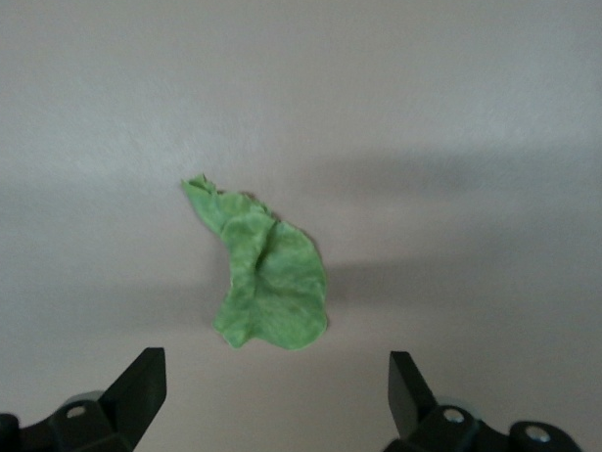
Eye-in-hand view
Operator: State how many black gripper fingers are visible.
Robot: Two gripper fingers
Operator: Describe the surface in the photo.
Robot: It is a plain, smooth, light grayish-beige surface with soft shadows across it.
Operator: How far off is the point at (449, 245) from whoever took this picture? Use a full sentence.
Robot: In camera coordinates, the point at (449, 245) has a depth of 28.6 centimetres.
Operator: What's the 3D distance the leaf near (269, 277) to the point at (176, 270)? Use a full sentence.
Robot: Measured in 3D, the distance from the leaf near (269, 277) to the point at (176, 270) is 7.3 centimetres.
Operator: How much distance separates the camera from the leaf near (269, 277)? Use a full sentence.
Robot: The leaf near (269, 277) sits 27.5 centimetres from the camera.
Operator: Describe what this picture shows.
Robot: A crumpled green leaf, resembling lettuce or cabbage, lies on a plain pale surface, with two black gripper fingers at the bottom edge of the view.
